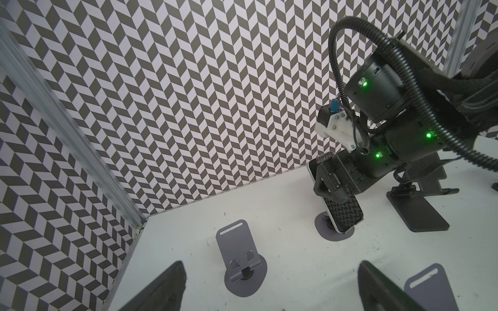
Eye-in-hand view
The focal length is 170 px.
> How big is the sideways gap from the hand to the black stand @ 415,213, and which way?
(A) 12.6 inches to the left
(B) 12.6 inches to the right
B
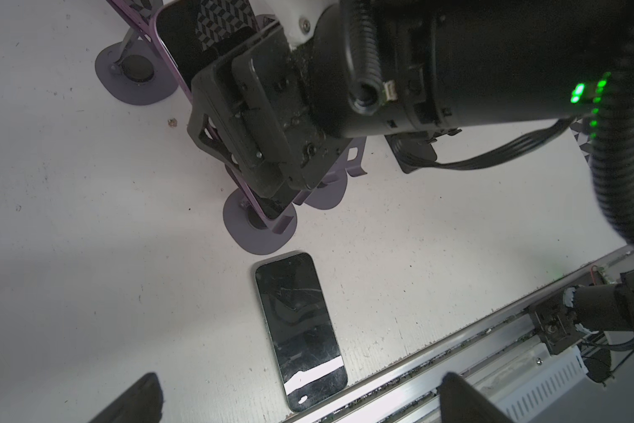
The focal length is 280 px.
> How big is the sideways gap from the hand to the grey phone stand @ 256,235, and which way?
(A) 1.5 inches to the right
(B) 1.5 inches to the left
B
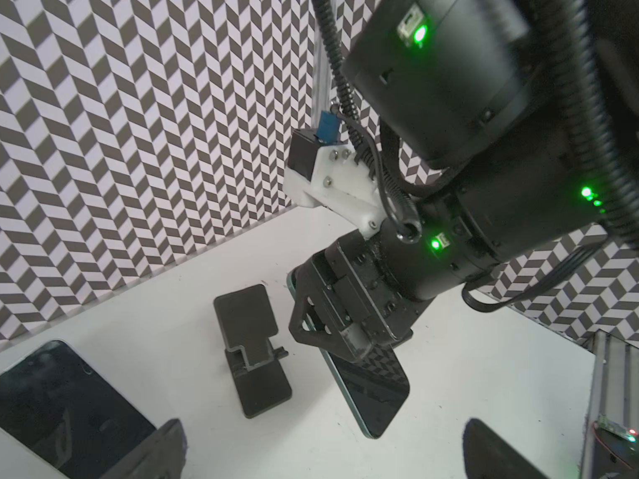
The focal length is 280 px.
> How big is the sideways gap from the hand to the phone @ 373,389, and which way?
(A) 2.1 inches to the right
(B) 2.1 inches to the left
A
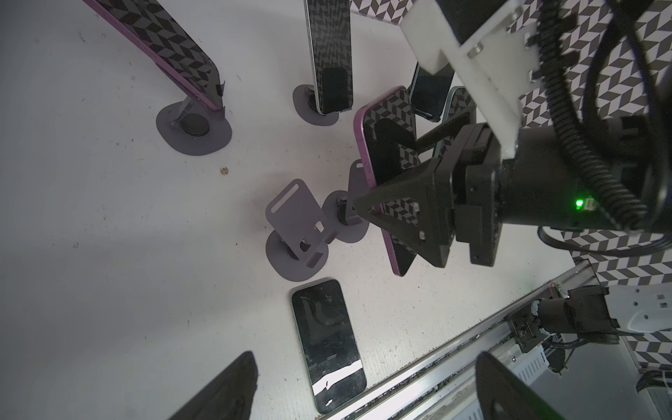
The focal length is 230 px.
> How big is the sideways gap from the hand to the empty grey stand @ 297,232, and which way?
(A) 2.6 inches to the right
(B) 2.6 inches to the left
B
